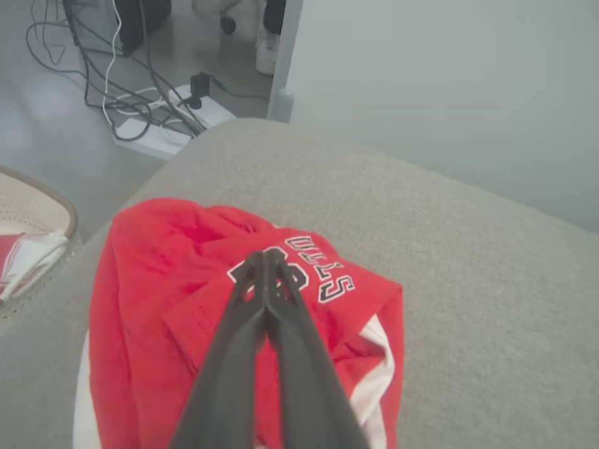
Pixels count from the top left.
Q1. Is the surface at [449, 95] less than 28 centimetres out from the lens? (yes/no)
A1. No

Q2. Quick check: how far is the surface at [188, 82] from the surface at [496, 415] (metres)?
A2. About 1.245 metres

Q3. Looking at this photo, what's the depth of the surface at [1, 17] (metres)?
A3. About 1.116 metres

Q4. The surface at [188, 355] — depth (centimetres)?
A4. About 11.7 centimetres

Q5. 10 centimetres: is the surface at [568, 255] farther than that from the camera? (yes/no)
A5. Yes

